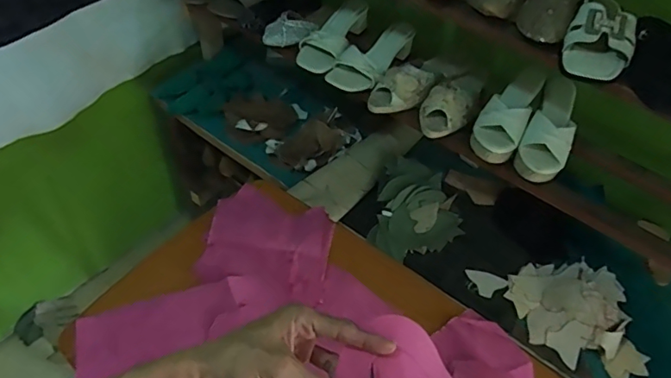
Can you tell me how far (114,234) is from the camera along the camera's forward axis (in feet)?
5.184

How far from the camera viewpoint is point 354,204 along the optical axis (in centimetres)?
109.2

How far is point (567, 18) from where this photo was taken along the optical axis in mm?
725

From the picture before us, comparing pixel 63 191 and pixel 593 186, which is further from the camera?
pixel 63 191

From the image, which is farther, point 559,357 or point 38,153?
point 38,153

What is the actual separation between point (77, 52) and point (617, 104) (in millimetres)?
1177

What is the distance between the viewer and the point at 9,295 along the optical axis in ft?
4.576

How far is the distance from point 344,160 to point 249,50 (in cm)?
52.4

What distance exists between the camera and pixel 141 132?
4.554ft

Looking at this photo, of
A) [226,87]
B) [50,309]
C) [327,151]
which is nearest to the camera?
[327,151]

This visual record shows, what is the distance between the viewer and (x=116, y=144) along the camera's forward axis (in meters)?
1.358

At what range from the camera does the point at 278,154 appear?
1.182 metres

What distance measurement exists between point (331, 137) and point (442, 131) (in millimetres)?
332

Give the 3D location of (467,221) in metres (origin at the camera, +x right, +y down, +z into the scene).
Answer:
(0.288, 0.070, 1.085)

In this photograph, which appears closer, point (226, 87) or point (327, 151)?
point (327, 151)

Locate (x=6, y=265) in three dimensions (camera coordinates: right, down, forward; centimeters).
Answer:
(-88.5, 20.5, 133.9)

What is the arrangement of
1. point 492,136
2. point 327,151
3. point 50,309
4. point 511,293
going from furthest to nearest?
1. point 50,309
2. point 327,151
3. point 511,293
4. point 492,136

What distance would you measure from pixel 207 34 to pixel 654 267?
3.890 ft

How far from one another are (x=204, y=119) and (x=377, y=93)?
1.726 feet

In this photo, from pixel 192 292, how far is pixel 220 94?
63.8 centimetres

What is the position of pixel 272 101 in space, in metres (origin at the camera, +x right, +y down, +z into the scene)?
(-0.164, -0.230, 1.306)

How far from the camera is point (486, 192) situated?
1.190 metres

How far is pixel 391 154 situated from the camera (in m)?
1.122
